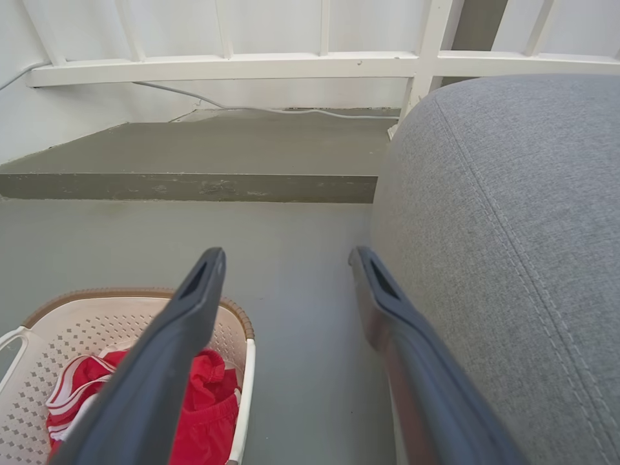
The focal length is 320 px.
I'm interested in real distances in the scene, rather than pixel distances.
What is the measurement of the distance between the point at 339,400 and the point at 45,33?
89.5 cm

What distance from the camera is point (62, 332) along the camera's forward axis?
14.74 inches

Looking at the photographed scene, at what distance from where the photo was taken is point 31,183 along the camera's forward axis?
0.672 metres

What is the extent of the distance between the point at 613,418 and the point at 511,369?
0.143ft

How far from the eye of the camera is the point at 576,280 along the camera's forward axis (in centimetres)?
17.7

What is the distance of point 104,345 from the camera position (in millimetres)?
421

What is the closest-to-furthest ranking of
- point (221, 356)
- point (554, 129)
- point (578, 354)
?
1. point (578, 354)
2. point (554, 129)
3. point (221, 356)

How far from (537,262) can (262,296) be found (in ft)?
1.349

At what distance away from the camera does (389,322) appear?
0.264 feet

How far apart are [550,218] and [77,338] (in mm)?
521

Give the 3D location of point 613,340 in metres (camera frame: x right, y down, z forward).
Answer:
(0.139, 0.049, 0.153)

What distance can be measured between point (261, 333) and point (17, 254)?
0.548m

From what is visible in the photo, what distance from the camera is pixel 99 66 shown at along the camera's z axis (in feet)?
2.037

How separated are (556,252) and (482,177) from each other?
8.2cm

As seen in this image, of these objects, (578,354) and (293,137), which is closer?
(578,354)

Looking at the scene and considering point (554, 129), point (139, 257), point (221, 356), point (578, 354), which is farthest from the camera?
point (139, 257)

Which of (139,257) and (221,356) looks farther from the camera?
(139,257)

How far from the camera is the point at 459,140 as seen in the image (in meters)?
0.295

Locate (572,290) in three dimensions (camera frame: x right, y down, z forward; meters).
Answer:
(0.136, 0.030, 0.175)

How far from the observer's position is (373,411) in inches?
16.39

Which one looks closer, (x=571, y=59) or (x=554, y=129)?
(x=554, y=129)

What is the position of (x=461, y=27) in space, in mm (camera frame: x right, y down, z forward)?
(365, -496, 787)

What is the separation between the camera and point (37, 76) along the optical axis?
625 mm
